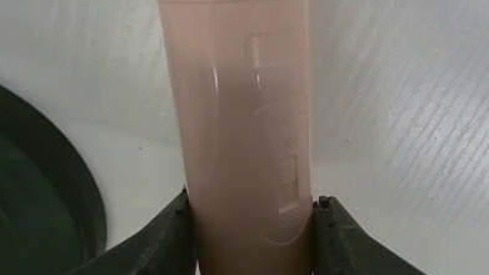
(1) How far the fingers are from the beige-pink toy microphone at pixel (243, 88)?
[A] 5.3 cm [B] 21.2 cm [C] 10.6 cm
Solution: A
